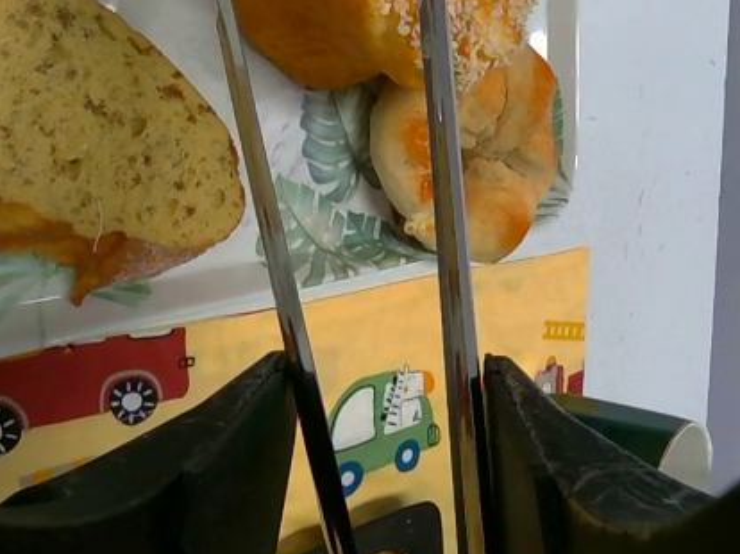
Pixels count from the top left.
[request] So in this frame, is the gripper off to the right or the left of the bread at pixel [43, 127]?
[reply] right
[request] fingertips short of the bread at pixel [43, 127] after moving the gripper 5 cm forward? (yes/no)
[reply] Yes.
